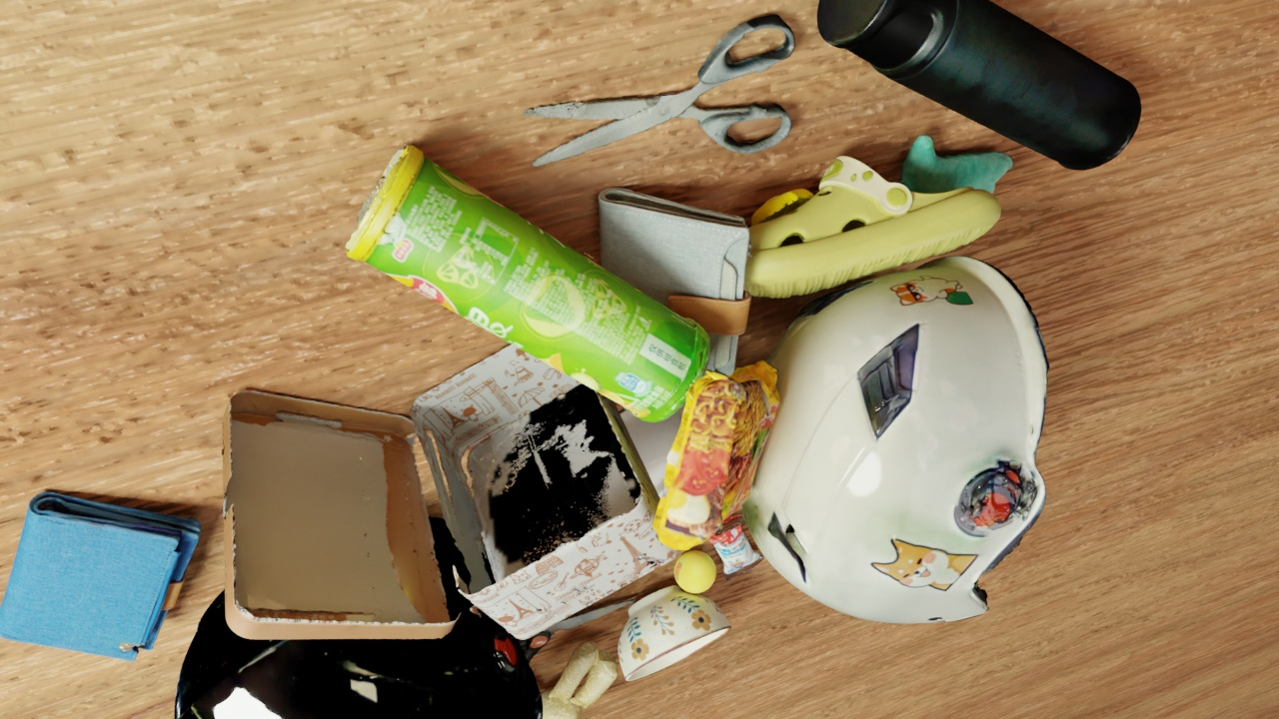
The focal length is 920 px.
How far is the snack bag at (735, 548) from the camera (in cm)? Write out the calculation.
Edge pixels: (727, 522), (749, 567)
Physical size across the line of sight: about 4.9 cm
Size in pixels = sqrt((749 - 727)^2 + (567 - 522)^2) = 50 px
Distance from the camera = focal length * physical size / size in pixels = 920 * 4.9 / 50 = 90.2 cm
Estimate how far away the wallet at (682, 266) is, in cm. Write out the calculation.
Edge pixels: (600, 192), (730, 373)
Physical size across the line of sight: about 14.8 cm
Size in pixels = sqrt((730 - 600)^2 + (373 - 192)^2) = 223 px
Distance from the camera = focal length * physical size / size in pixels = 920 * 14.8 / 223 = 61.1 cm
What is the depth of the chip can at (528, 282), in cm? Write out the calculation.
Edge pixels: (369, 195), (689, 386)
Physical size across the line of sight: about 22.1 cm
Size in pixels = sqrt((689 - 369)^2 + (386 - 195)^2) = 373 px
Distance from the camera = focal length * physical size / size in pixels = 920 * 22.1 / 373 = 54.5 cm
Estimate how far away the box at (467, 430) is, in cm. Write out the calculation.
Edge pixels: (226, 567), (675, 553)
Physical size across the line of sight: about 29.1 cm
Size in pixels = sqrt((675 - 226)^2 + (567 - 553)^2) = 449 px
Distance from the camera = focal length * physical size / size in pixels = 920 * 29.1 / 449 = 59.6 cm
